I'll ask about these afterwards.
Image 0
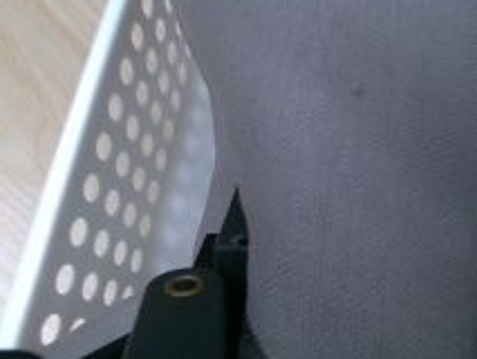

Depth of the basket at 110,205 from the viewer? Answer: Approximately 17.1cm
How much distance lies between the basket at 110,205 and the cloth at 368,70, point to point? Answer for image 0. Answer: Approximately 11.8cm
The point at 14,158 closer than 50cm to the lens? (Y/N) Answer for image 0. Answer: Y
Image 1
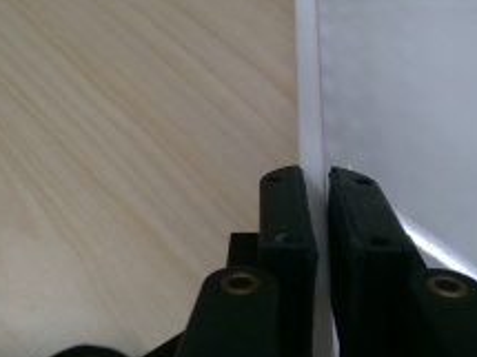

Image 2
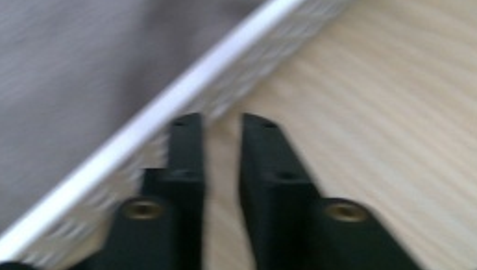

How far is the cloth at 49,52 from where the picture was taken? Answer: Approximately 17.7cm
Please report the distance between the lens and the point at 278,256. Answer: Approximately 7.6cm
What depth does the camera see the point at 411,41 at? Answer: Approximately 19.9cm
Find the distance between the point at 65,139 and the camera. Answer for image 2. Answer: Approximately 17.1cm
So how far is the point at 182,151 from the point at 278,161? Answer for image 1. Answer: Approximately 3.9cm
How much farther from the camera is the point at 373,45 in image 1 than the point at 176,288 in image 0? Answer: 14.0cm
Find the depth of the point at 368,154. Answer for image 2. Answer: Approximately 18.1cm
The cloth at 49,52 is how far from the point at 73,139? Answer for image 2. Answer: Approximately 4.4cm
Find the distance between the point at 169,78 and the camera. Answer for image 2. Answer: Approximately 18.8cm
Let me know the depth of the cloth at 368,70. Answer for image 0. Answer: Approximately 7.4cm
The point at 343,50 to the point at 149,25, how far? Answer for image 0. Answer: Approximately 12.1cm
